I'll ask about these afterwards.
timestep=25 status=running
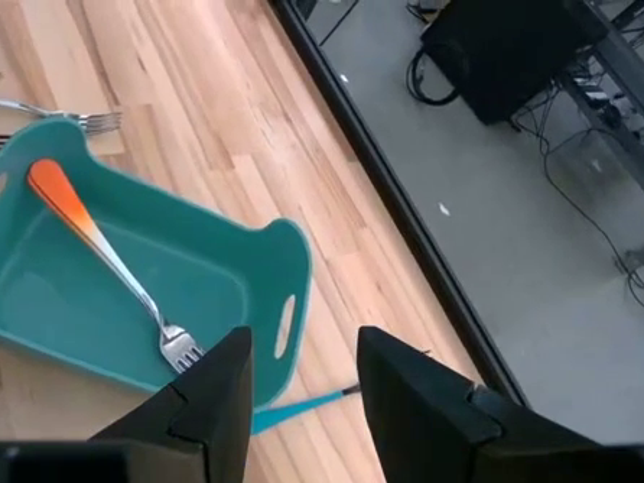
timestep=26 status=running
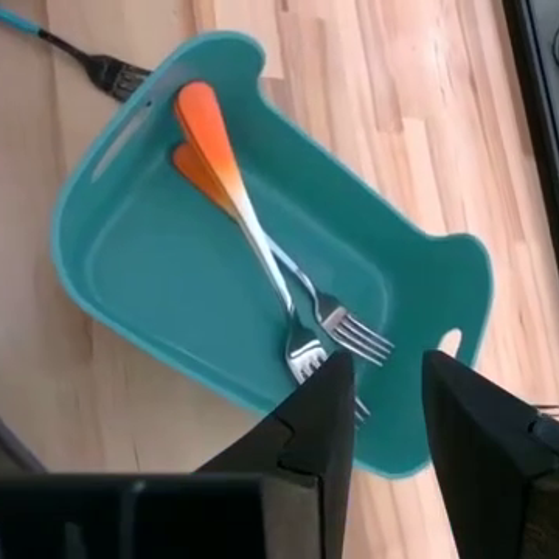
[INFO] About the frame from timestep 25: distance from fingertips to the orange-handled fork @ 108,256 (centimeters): 24.1
